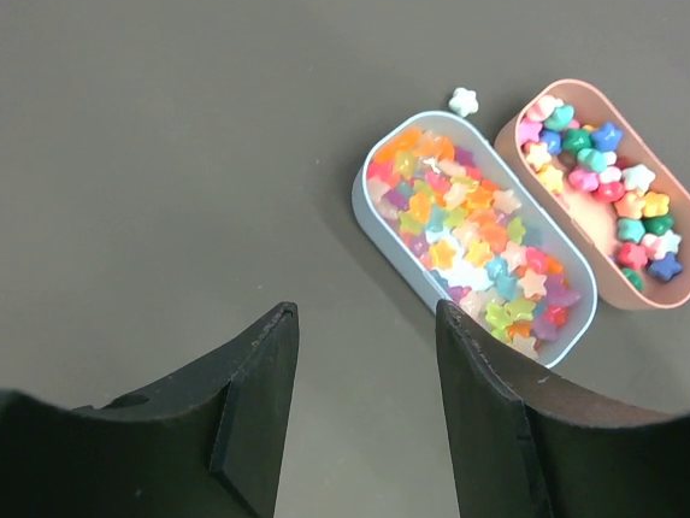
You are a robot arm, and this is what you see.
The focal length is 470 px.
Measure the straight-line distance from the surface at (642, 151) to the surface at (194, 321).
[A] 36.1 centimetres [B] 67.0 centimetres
A

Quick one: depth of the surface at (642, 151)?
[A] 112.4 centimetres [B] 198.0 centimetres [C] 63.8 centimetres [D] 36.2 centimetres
D

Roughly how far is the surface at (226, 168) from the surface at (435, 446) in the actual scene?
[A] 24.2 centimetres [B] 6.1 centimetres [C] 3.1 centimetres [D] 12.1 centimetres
A

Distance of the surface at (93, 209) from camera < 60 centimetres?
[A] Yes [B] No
A

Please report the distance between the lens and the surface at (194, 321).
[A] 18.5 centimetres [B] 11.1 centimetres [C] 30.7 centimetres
C

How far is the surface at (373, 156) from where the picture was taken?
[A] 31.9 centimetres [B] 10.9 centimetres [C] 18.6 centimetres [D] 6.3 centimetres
A

